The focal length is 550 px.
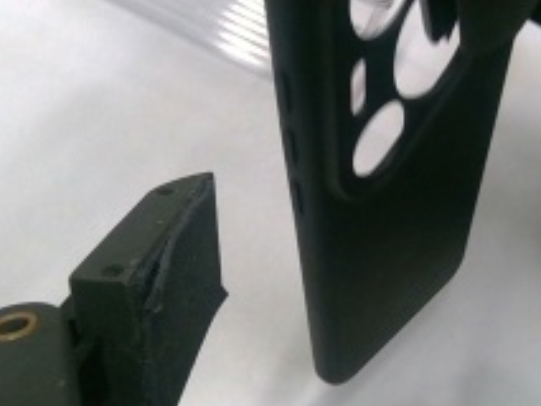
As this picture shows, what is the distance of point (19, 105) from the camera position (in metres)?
0.266

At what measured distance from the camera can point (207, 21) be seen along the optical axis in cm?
33.7

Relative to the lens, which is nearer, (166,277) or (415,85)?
(166,277)

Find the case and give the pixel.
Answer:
(372, 242)

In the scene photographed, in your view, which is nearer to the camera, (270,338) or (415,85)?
(270,338)

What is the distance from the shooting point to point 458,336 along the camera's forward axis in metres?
0.247

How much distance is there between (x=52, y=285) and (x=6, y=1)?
17.1 centimetres

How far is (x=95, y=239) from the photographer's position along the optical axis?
23.4cm

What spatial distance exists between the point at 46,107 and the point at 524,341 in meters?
0.252

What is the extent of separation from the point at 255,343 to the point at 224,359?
0.014 m

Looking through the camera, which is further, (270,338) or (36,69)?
(36,69)

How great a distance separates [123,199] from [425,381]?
0.500 feet

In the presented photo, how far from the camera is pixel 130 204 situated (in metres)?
0.248

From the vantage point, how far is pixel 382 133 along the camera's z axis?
12.53 inches

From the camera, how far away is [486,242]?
286 millimetres

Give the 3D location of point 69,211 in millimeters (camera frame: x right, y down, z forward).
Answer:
(-81, 4, 239)

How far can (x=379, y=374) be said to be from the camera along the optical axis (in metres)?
0.227

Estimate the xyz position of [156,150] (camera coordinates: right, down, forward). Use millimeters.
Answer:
(-53, -25, 269)
